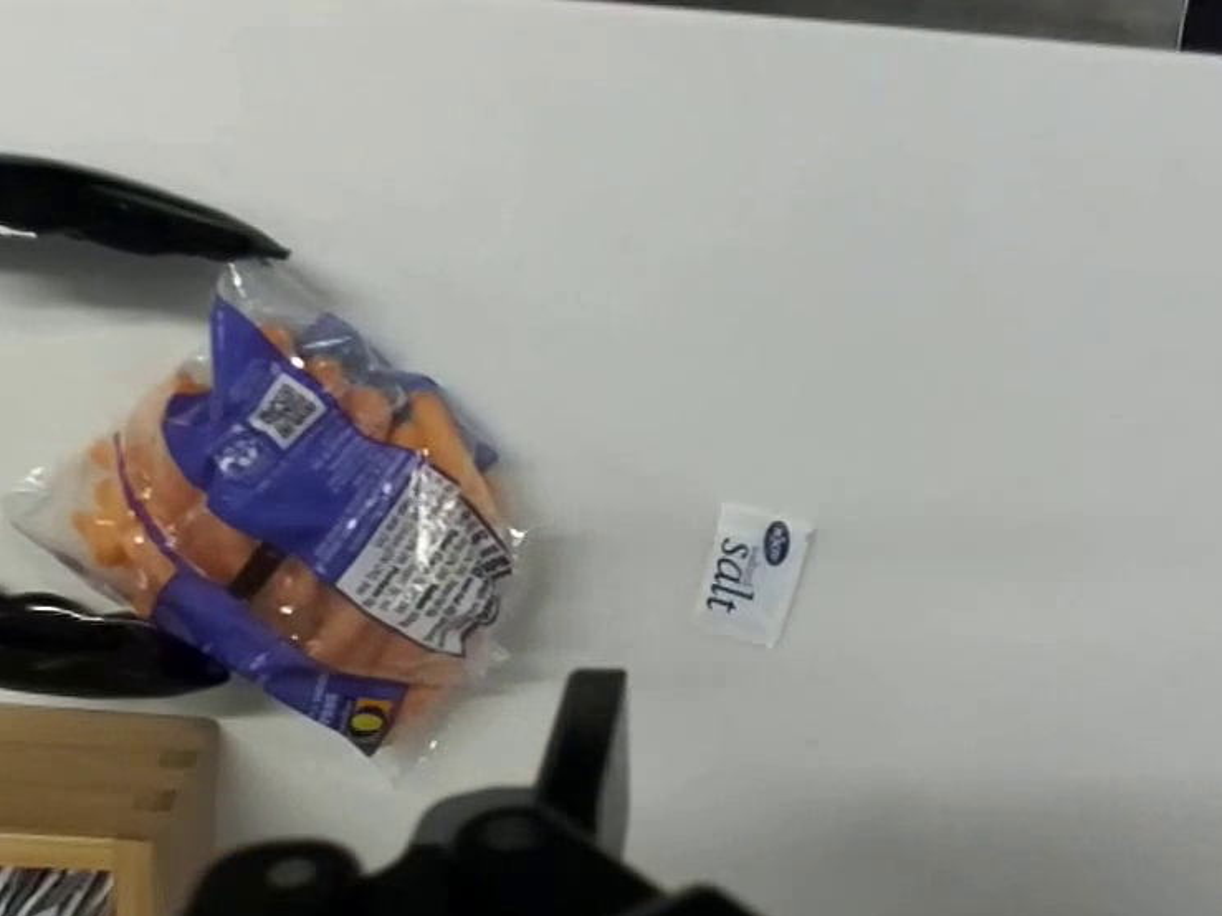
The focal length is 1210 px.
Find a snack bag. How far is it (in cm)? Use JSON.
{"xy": [283, 515], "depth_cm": 26.5}
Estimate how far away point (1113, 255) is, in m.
0.312
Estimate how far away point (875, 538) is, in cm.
33.1
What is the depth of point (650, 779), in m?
0.348
